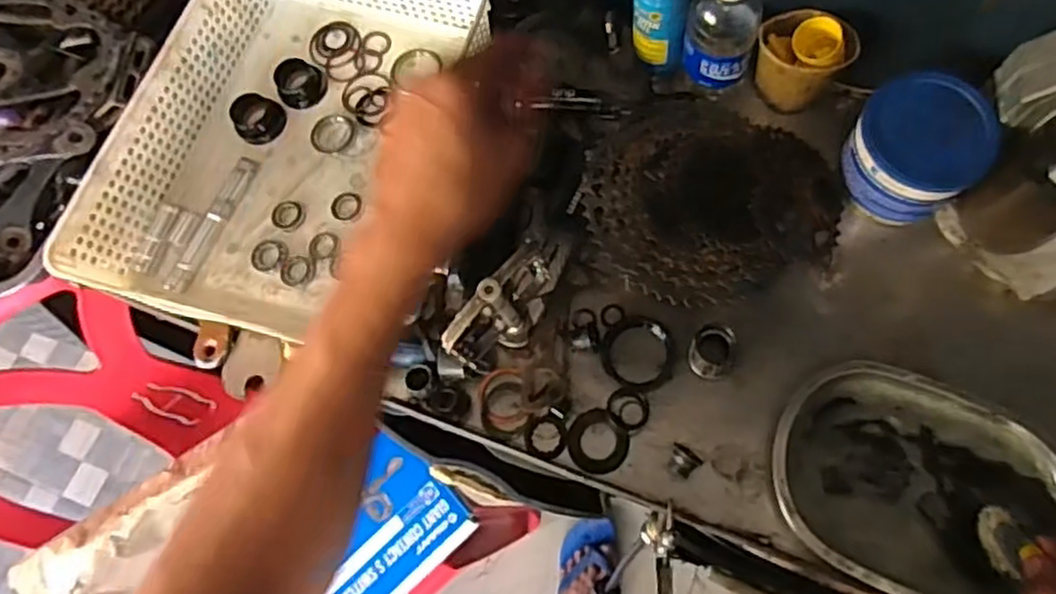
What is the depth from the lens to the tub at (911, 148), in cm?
58.7
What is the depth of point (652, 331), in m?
0.580
